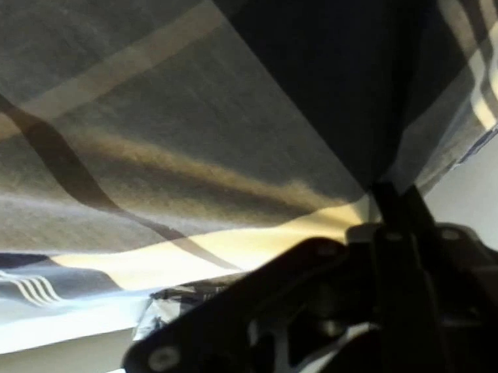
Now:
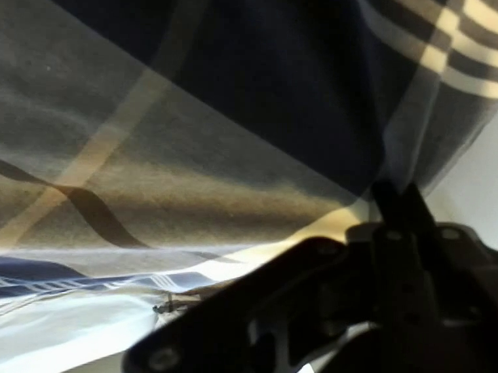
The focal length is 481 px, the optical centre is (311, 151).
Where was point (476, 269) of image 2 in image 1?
on the gripper
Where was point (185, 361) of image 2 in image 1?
on the gripper
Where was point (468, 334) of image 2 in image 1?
on the gripper
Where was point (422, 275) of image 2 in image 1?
on the gripper
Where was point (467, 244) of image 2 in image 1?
on the gripper
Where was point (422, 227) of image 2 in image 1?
on the gripper
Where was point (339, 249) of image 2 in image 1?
on the gripper
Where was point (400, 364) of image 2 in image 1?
on the gripper
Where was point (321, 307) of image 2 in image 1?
on the gripper
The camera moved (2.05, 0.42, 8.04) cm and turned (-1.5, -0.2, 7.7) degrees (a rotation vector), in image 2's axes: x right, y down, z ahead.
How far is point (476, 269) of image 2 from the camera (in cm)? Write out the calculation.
Same point in image 1: it moves with the camera, so can't triangulate
Depth by eye ≈ 10.5 cm
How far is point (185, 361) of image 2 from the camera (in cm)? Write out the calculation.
Same point in image 1: it moves with the camera, so can't triangulate
Depth by eye ≈ 8.4 cm
